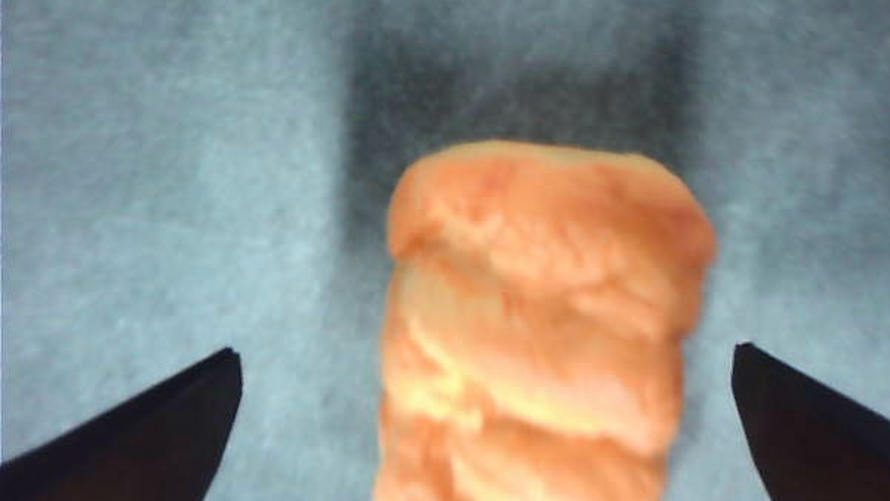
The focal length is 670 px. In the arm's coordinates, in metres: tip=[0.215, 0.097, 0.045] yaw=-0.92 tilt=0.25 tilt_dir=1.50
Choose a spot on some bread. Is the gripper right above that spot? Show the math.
Bread: at (544, 301)
Where the gripper would land: (491, 367)
Offset right in the image ≈ 0.010 m
Offset up in the image ≈ 0.018 m
Image right, in the arm's axes = (cos(yaw), sin(yaw)) = (cos(-0.92), sin(-0.92)) = (0.606, -0.796)
Image up, in the arm's axes = (-sin(yaw), cos(yaw)) = (0.796, 0.606)
Move = offset right × image right + offset up × image up = 0.010 × (0.606, -0.796) + 0.018 × (0.796, 0.606) = (0.020, 0.003) m
New position = tip + move = (0.215, 0.097) + (0.020, 0.003) = (0.235, 0.100) m
Distance to move = √(0.020² + 0.003²) = 0.02022 m
Lined up (within 0.02 m)? 0.02022 ≥ 0.02, so no
